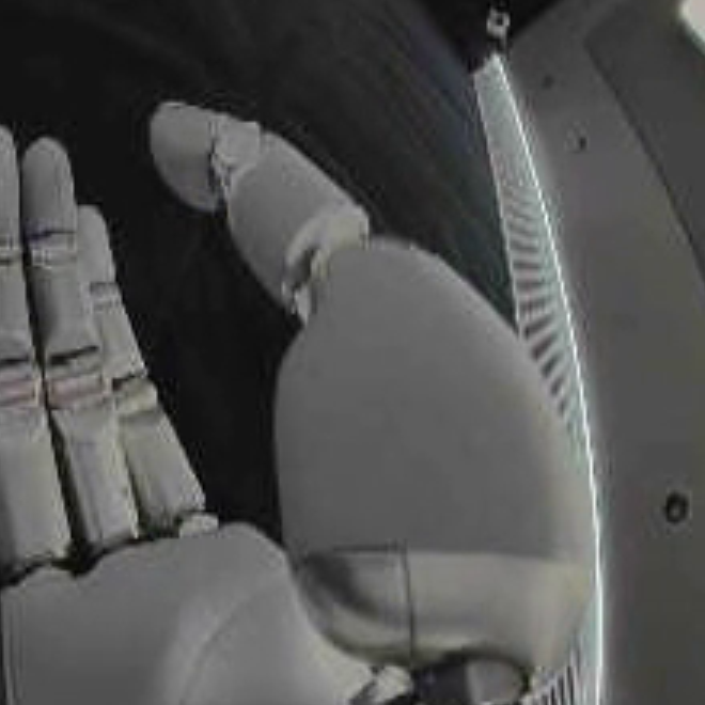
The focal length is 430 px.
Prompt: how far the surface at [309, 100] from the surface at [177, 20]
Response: 46.2 cm

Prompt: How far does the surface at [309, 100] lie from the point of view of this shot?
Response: 121.0 cm

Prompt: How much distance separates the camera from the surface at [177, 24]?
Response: 83.9 cm

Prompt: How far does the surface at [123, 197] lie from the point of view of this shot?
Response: 65.2 cm

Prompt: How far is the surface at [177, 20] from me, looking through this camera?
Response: 84.1 cm

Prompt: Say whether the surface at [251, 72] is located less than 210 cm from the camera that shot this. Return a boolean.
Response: true

